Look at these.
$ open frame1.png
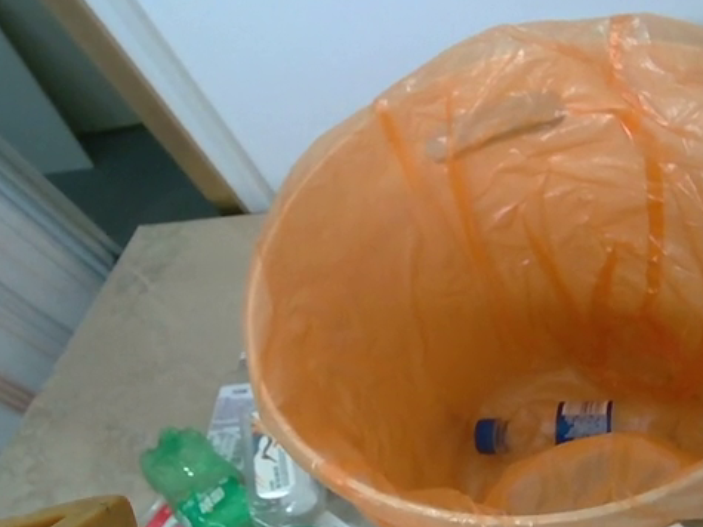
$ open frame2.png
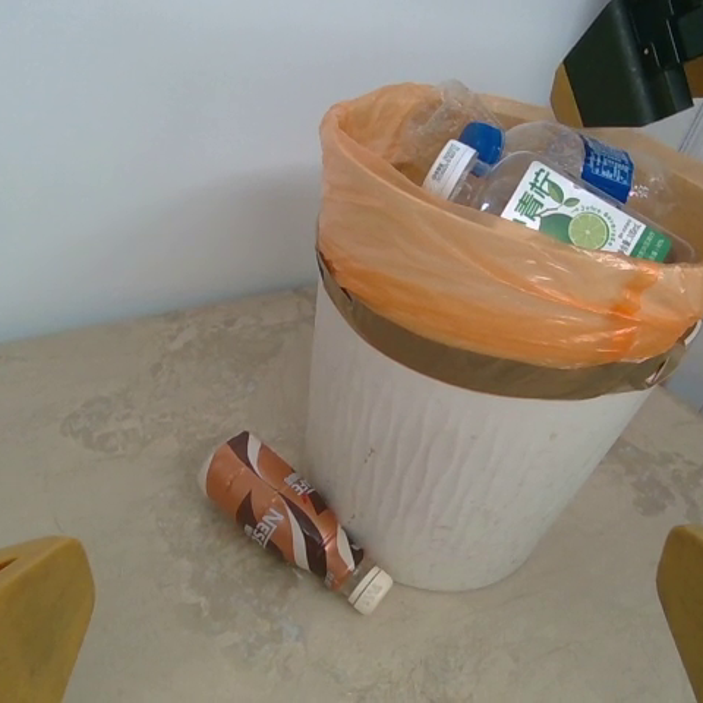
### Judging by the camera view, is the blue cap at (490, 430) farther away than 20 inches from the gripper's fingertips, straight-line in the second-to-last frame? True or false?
False

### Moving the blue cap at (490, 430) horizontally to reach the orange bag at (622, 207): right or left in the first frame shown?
right

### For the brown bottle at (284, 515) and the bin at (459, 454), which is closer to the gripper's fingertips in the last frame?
bin

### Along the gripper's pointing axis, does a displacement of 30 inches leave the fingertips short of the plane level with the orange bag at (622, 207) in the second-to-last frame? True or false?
False

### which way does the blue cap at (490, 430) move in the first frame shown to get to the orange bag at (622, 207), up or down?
up

